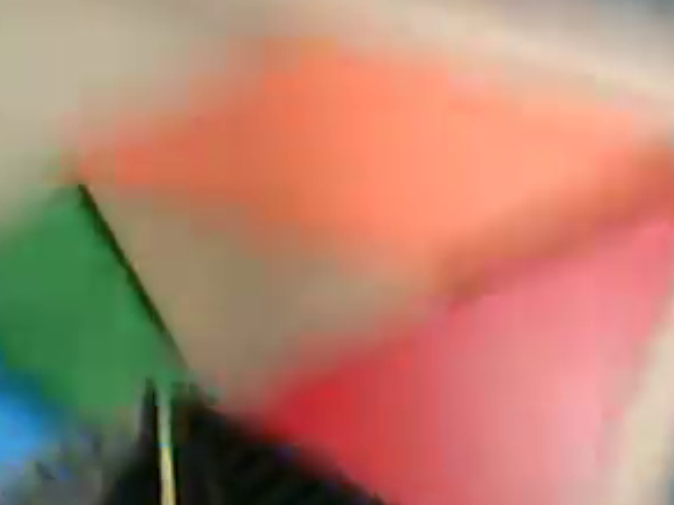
- how far away is the spot at (118, 58) from the spot at (370, 164)
I need it in cm.
- About 3.5 cm.
- What distance is the spot at (245, 141) from the camera at? I need it in cm.
- About 12.7 cm.
- Not the pixel distance, the real one: how far is the spot at (409, 224) from the spot at (245, 141)? I need it in cm.
- About 2.3 cm.
- The spot at (557, 466) is how far from the spot at (672, 38)? I need it in cm.
- About 5.5 cm.
- Distance of the spot at (409, 224) from the lens? I need it in cm.
- About 12.9 cm.
